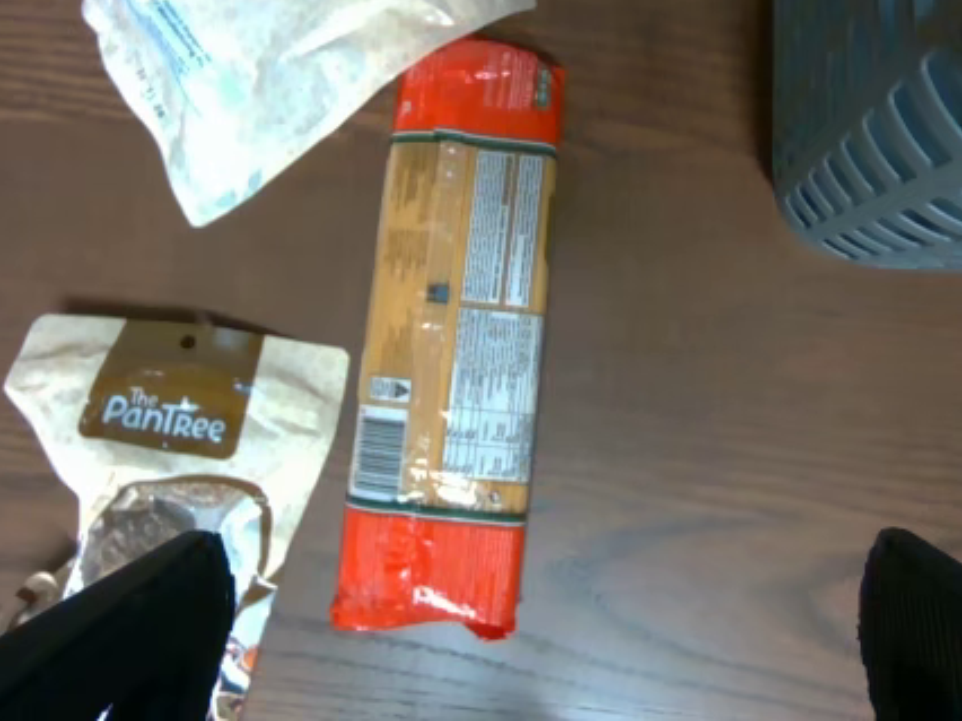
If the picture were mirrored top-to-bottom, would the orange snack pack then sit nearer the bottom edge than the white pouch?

no

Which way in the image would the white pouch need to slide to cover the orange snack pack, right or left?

right

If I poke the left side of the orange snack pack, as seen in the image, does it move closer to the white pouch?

no

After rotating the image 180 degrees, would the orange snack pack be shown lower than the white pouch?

no

